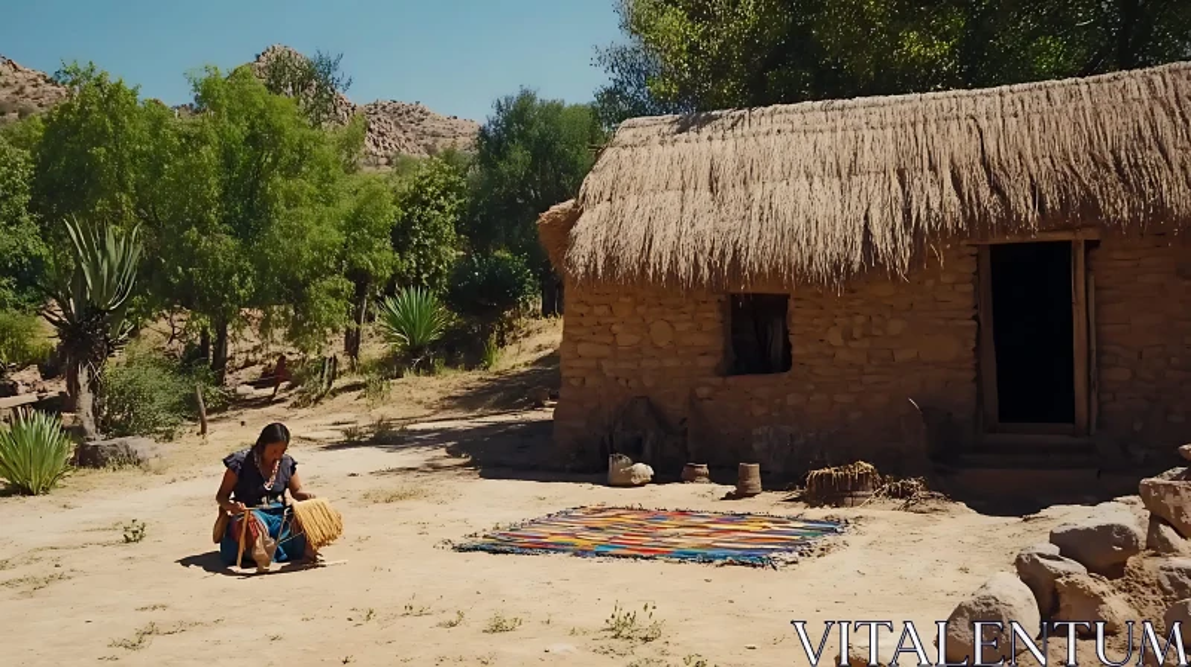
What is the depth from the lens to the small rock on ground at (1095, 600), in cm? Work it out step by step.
Edges: (1057, 593), (1137, 614)
True size across the line of sight: about 33.0 cm
Apparent size = sqrt((1137 - 1057)^2 + (614 - 593)^2) = 83 px
Focal length: about 1140 px
Depth = focal length * true size / apparent size = 1140 * 33.0 / 83 = 453.3 cm
